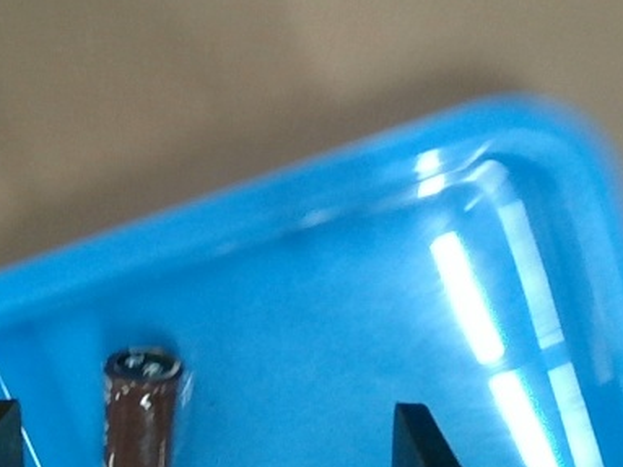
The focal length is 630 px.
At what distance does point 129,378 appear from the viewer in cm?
22.3

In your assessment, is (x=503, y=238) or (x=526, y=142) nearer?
(x=526, y=142)

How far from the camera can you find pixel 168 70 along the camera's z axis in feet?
0.74

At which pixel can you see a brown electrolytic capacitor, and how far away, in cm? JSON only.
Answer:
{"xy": [142, 435], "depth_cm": 22.7}

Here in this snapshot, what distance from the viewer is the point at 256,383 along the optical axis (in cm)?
25.0

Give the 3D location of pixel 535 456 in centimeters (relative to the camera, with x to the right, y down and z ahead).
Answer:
(8.6, 8.6, 25.7)

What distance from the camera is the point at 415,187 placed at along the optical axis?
0.23 m

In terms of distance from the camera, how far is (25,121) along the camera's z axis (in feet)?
0.76

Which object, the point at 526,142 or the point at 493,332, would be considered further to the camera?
the point at 493,332

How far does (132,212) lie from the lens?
0.781 feet

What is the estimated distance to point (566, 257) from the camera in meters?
0.23

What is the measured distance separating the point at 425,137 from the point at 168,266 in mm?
96

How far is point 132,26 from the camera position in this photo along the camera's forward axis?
0.22 meters

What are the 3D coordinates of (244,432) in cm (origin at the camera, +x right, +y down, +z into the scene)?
(-2.7, 7.9, 25.5)

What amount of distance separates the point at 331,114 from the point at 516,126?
0.211ft

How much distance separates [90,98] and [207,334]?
0.332ft

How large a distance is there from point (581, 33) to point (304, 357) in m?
0.15

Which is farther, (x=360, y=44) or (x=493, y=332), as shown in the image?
(x=493, y=332)
